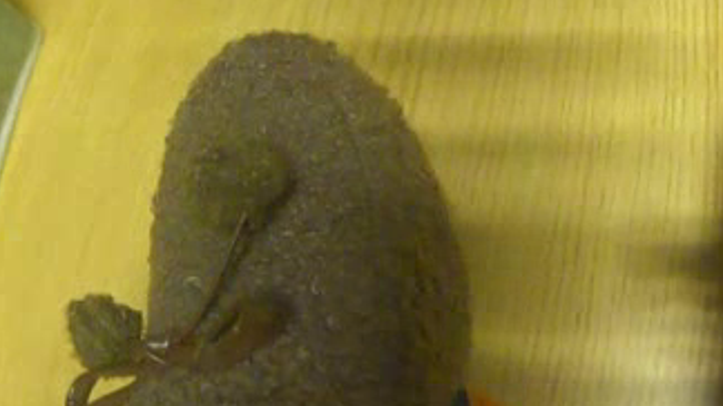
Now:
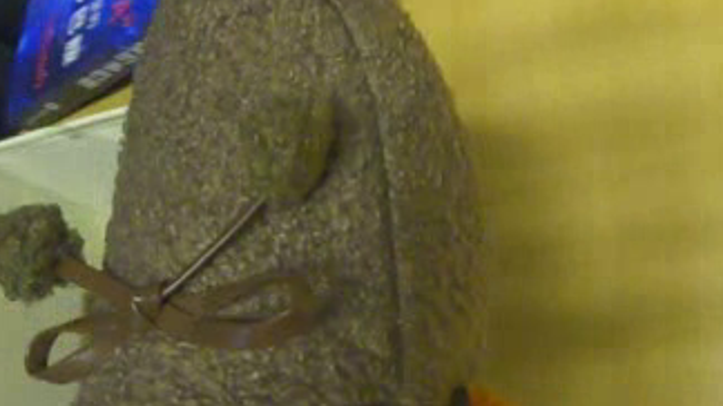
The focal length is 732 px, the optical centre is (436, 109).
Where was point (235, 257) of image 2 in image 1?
moved
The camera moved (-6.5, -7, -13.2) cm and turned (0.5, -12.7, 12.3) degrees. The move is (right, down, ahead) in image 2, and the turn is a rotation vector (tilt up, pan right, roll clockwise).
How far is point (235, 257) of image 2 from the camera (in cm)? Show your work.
Same point in image 1: it moved, so can't triangulate
Estimated depth ≈ 14.6 cm
